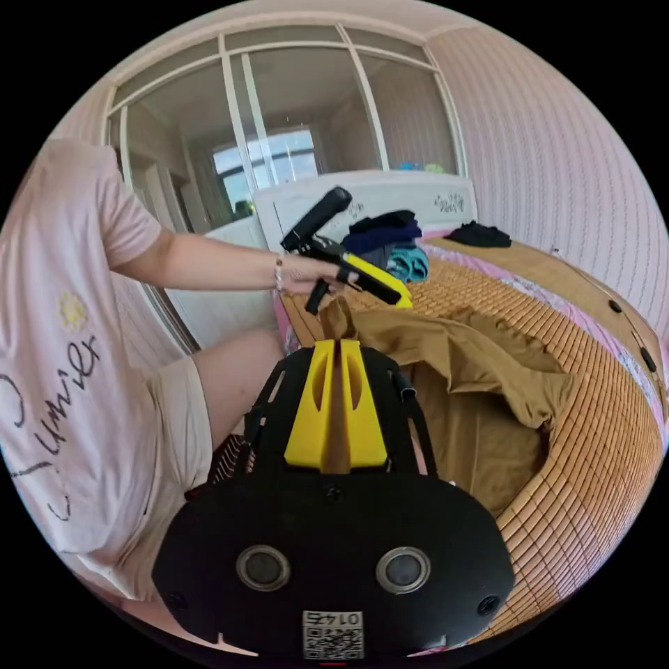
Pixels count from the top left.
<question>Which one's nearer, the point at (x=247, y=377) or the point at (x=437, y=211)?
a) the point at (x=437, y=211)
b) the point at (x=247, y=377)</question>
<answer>b</answer>
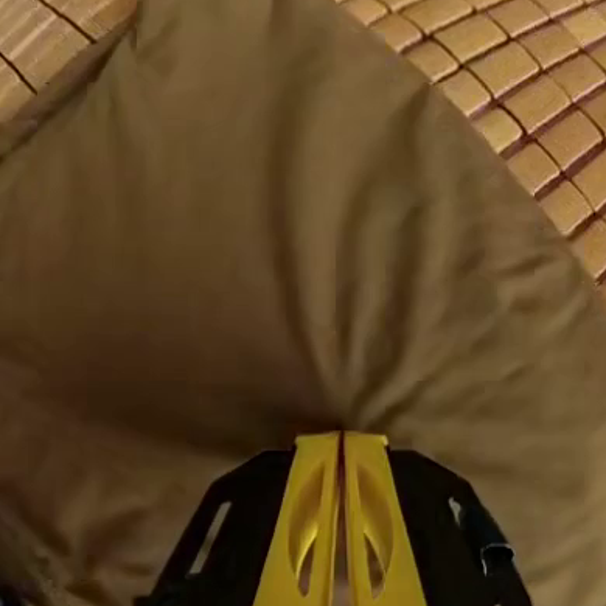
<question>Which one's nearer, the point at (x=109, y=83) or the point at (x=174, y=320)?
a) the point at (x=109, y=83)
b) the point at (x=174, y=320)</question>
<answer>b</answer>
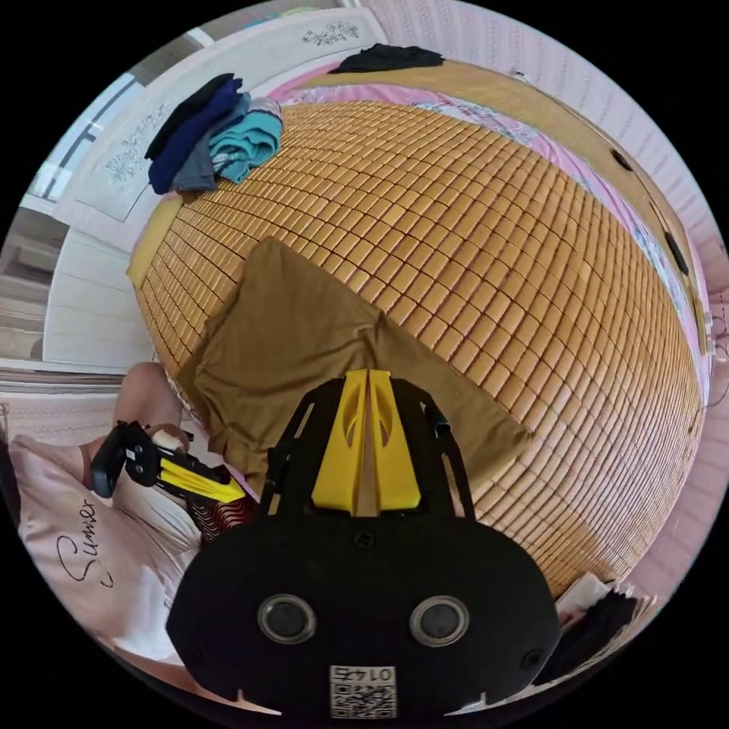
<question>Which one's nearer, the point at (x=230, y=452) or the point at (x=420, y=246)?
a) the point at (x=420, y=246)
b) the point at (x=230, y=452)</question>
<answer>a</answer>
